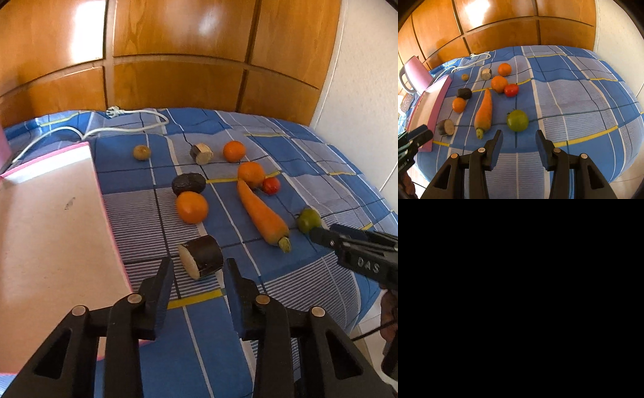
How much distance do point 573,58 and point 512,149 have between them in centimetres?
37.0

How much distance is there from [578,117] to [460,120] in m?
0.235

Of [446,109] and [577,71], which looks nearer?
[446,109]

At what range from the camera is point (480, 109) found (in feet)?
0.533

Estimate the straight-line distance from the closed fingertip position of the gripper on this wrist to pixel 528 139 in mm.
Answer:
19

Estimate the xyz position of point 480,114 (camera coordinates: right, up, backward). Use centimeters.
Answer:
(-6.6, -1.3, -15.2)

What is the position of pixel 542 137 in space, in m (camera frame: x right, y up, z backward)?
(0.025, -0.032, -0.093)

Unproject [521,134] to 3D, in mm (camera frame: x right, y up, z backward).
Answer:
(5, -43, -141)

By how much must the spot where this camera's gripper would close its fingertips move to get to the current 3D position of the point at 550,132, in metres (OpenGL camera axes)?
(0.046, -0.001, -0.003)

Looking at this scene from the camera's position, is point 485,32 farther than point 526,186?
Yes

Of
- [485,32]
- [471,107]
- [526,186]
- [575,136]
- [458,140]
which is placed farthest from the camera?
[485,32]

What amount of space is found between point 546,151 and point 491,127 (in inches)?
4.35

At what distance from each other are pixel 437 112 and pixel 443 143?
4.30 inches

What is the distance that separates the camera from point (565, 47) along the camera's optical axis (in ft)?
1.188

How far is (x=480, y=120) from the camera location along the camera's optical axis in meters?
0.143

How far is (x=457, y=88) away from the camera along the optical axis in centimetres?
26.8

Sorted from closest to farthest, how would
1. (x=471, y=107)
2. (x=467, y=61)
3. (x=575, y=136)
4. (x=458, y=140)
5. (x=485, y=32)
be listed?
(x=575, y=136) < (x=458, y=140) < (x=471, y=107) < (x=485, y=32) < (x=467, y=61)

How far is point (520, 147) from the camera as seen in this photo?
5.10 inches

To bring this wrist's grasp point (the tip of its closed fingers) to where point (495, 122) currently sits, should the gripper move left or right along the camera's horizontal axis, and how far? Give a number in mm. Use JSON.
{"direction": "left", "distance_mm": 43}

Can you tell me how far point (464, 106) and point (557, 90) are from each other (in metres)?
0.213

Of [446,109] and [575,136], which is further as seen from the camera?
[446,109]

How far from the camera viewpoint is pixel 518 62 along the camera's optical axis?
0.933ft

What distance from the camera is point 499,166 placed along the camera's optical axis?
114 mm

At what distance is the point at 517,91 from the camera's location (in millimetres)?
193

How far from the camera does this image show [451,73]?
1.047 feet

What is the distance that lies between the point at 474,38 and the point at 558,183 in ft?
1.906

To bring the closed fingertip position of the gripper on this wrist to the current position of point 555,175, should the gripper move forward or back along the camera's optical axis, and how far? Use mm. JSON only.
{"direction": "back", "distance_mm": 83}
